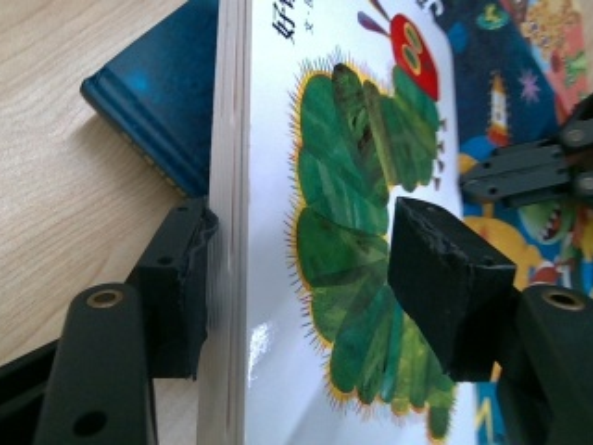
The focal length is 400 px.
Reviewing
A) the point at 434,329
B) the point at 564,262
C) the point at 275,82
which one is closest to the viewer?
the point at 434,329

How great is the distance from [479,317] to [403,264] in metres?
0.026

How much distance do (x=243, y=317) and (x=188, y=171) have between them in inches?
2.34

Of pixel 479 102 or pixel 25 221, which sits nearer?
pixel 25 221

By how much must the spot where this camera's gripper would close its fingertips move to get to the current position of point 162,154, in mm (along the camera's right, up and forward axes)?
(-44, 24, 14)

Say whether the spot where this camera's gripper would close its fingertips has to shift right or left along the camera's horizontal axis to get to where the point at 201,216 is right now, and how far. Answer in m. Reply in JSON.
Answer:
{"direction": "left", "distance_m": 0.023}

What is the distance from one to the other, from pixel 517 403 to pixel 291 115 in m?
0.084

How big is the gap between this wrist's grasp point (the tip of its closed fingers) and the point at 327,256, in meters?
0.012

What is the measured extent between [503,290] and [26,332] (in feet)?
0.447

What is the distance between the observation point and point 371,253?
0.138m

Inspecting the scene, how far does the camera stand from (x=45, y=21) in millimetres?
136

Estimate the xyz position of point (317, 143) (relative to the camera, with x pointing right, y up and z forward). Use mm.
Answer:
(6, 24, 122)

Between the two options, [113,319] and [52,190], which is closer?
[113,319]

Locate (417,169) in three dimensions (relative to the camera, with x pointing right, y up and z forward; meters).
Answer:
(0.051, 0.022, 0.174)

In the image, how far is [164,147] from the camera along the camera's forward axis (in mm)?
127

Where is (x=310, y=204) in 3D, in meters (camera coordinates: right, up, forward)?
(0.004, 0.005, 0.114)

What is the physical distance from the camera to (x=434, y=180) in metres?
0.183

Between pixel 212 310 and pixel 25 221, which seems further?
pixel 25 221

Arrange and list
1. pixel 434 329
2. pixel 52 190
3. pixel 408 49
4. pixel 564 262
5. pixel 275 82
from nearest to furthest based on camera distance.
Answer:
1. pixel 434 329
2. pixel 275 82
3. pixel 52 190
4. pixel 408 49
5. pixel 564 262

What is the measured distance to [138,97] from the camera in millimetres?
124

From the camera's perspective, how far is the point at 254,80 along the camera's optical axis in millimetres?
103

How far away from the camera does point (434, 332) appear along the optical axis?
84mm

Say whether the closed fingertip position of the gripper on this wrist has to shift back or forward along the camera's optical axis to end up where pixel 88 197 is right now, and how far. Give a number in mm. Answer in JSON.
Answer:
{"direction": "forward", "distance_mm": 26}

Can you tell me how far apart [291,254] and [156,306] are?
1.64 inches

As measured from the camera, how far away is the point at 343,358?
118mm

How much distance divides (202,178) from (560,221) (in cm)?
21.7

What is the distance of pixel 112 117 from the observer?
0.120 meters
